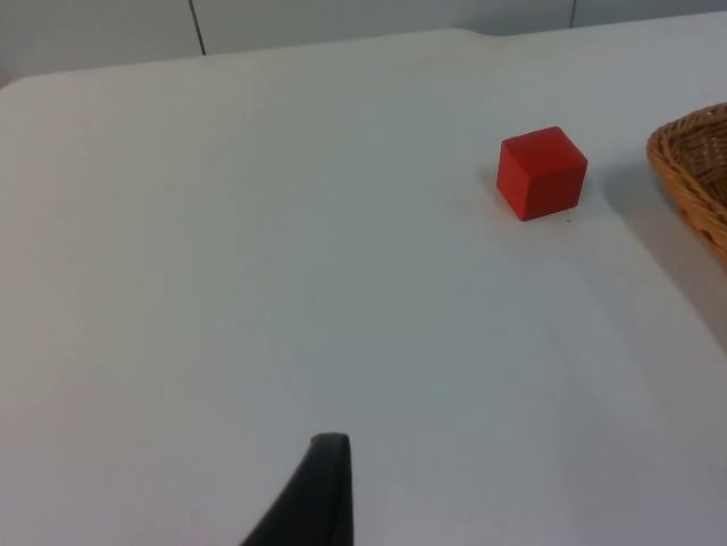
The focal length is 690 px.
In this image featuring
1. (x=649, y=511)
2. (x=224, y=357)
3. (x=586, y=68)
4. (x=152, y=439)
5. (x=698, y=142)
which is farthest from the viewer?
(x=586, y=68)

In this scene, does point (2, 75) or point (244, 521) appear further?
point (2, 75)

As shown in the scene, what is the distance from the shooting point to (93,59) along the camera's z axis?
0.733 metres

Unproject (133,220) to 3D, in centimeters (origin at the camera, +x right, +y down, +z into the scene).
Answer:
(-19.4, -5.4, 58.0)

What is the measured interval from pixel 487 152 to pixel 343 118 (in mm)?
141

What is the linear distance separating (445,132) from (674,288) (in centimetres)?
24.5

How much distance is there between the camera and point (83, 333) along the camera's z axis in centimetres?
50.3

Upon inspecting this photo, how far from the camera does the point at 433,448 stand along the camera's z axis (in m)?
0.431

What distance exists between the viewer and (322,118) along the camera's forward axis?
66.0 cm

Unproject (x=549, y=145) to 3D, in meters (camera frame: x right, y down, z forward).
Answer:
(0.141, -0.109, 0.544)

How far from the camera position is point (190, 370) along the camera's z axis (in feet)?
1.567

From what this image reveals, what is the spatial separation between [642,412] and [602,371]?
0.117 feet

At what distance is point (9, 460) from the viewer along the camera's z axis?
17.27 inches

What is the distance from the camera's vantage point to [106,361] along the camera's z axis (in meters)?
0.486

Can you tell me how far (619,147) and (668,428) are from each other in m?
0.277

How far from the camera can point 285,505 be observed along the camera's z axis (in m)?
0.108

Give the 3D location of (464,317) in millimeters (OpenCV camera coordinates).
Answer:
(69, 23, 497)

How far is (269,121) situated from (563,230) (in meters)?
0.294

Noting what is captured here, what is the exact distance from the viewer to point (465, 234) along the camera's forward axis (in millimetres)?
551

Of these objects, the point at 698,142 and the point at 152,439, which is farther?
the point at 698,142

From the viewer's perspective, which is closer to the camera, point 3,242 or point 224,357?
point 224,357

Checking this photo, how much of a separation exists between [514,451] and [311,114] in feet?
1.258

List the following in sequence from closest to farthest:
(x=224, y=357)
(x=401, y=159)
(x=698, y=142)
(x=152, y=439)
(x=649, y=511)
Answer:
(x=649, y=511)
(x=152, y=439)
(x=224, y=357)
(x=698, y=142)
(x=401, y=159)
